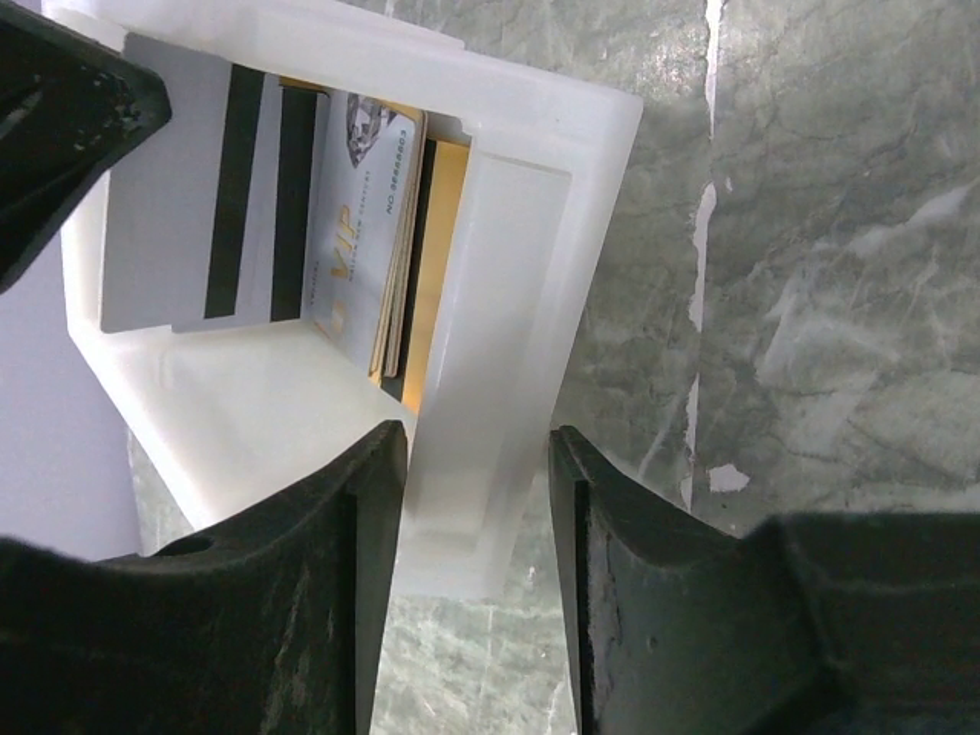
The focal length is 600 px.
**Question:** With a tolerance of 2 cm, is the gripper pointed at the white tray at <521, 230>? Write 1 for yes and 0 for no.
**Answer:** 0

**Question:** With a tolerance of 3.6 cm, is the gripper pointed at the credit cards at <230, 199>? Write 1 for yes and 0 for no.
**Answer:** 0

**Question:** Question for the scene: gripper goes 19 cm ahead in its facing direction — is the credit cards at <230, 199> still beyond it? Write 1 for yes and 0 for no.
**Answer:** 0

